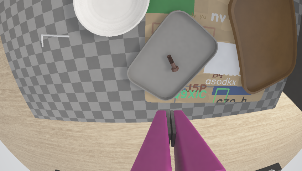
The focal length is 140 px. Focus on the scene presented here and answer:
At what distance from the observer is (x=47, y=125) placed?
157.4 cm

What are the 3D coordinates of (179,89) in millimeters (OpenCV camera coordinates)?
(62, 8, 301)

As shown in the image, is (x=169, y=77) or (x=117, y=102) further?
(x=117, y=102)

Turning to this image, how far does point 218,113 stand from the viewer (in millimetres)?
349

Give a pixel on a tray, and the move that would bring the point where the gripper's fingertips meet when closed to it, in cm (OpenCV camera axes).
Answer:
(183,51), offset (4.7, -8.9, 15.3)

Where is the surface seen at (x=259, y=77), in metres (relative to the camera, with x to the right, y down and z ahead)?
(0.269, -0.021, 0.285)

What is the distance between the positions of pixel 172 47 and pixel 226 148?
2.098m

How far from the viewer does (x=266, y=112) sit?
1.410 metres

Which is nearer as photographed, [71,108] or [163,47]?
[163,47]

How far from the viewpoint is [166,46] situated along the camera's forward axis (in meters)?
0.257

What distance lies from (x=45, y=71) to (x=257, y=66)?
0.515m

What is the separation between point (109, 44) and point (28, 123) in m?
2.375

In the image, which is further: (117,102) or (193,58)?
(117,102)

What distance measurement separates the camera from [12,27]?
0.220m

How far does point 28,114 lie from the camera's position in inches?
58.76

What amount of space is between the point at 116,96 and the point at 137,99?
0.048 metres

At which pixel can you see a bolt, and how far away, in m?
(172,63), 0.264 m

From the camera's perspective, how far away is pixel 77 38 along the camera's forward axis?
250 millimetres

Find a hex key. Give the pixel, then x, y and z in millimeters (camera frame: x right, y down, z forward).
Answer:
(52, 35), at (-208, -105, 240)

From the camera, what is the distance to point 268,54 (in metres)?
0.253
